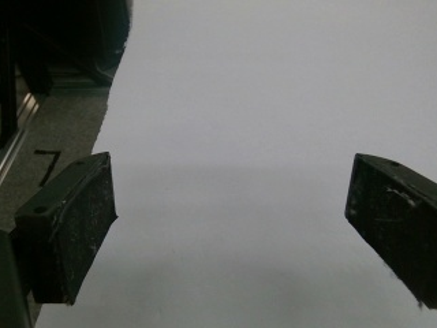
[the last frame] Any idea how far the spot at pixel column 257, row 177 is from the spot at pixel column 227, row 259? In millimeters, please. 47 millimeters.
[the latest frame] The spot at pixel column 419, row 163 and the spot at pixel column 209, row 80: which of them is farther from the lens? The spot at pixel column 209, row 80.
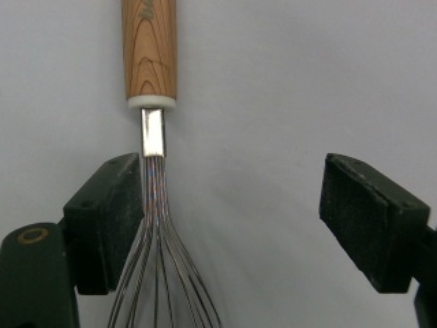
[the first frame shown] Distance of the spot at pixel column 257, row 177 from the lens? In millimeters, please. 150 millimeters.
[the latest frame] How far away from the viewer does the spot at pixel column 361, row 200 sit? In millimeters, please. 81 millimeters.
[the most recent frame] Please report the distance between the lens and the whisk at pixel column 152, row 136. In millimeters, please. 121 millimeters.
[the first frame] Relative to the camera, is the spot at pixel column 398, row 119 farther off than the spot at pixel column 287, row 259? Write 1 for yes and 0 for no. 1
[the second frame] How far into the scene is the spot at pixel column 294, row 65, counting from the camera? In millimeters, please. 145 millimeters.
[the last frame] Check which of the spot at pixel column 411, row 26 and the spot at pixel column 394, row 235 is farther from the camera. The spot at pixel column 411, row 26.
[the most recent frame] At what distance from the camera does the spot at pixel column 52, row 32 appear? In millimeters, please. 131 millimeters.
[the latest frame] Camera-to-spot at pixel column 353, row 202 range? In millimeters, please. 85 millimeters.
